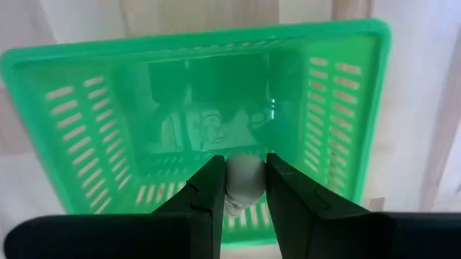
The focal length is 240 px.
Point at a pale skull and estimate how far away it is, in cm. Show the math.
Pixel: (243, 178)
Opposite edges: (244, 209), (247, 154)
Size in the image = √((247 − 244)² + (209 − 154)²) = 55 px
True size ≈ 2.4 cm
Distance = focal length × true size ÷ size in the image = 240 × 2.4 ÷ 55 = 10.5 cm
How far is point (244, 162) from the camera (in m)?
0.100
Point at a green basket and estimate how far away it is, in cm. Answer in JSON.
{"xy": [86, 94], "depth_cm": 12.5}
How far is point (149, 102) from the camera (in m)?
0.152
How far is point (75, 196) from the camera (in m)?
0.119
